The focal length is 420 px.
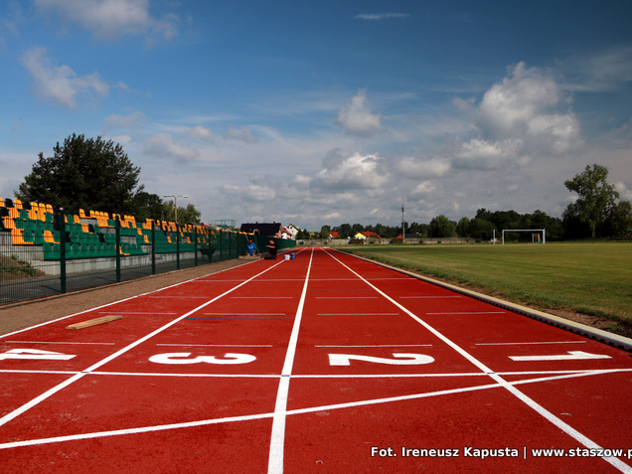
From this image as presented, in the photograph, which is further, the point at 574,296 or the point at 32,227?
the point at 32,227

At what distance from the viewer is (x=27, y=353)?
20.9ft

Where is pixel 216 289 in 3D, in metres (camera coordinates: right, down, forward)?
(-3.53, 1.87, 14.77)

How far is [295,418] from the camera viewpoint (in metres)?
4.10

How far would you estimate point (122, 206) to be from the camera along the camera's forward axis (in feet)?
136

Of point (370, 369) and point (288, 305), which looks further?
point (288, 305)

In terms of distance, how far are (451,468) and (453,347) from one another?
3860 millimetres

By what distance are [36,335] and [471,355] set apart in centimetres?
755

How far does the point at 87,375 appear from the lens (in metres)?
5.38

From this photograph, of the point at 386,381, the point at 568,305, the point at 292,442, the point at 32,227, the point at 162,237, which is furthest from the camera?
the point at 162,237

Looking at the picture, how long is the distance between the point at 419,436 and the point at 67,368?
4.76m

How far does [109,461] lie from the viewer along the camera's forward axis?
3253 mm

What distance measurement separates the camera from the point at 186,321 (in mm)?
8968

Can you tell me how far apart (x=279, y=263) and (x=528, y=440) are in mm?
28176

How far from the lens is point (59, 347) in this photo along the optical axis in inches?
266

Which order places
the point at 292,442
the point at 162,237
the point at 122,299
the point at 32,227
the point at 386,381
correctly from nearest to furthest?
the point at 292,442 < the point at 386,381 < the point at 122,299 < the point at 32,227 < the point at 162,237

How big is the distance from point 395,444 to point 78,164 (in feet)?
141

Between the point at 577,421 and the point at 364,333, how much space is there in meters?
4.21

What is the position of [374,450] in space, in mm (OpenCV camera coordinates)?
(480, 1775, 3516)

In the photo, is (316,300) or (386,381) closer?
(386,381)

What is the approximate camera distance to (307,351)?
21.9 ft

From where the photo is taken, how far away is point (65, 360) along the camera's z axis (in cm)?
608

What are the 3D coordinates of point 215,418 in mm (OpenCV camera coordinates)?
(-985, 1774, 4079)
